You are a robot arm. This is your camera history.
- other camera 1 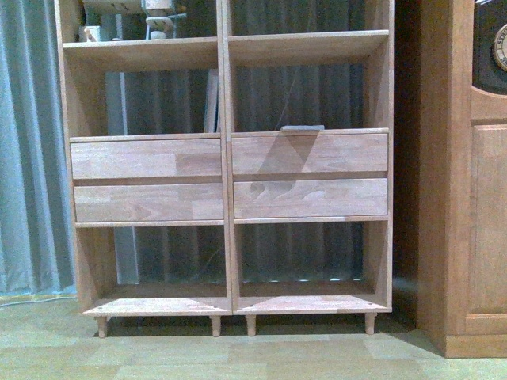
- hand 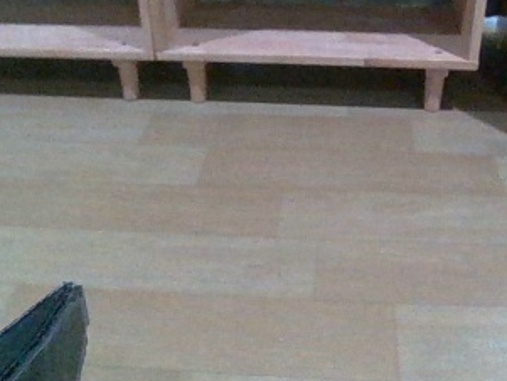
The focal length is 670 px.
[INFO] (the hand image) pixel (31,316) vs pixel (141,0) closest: pixel (31,316)
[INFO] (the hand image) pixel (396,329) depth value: 80.5 cm
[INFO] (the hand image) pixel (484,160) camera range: 108.5 cm
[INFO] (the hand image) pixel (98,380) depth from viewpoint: 76.2 cm
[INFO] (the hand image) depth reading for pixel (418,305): 83.4 cm
